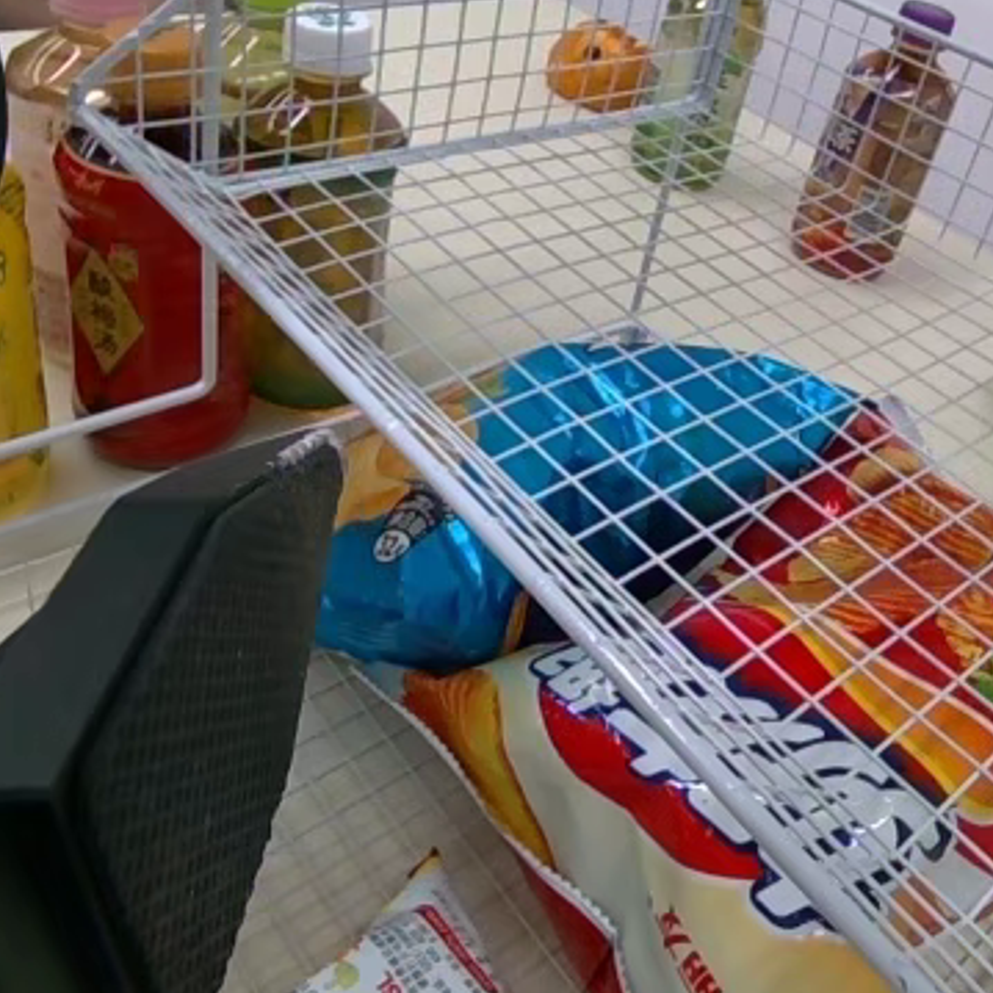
Looking at the purple-capped bottle, how wide is it, in centimeters? Roughly is fine. Spell it out.
Six centimetres.
I want to know how far the purple-capped bottle is from the camera. (in centimeters) Roughly is fine. Spell it out.
Fifty-seven centimetres.
Okay, and how long is the purple-capped bottle, in centimeters? Roughly is fine. Spell it out.
Fifteen centimetres.
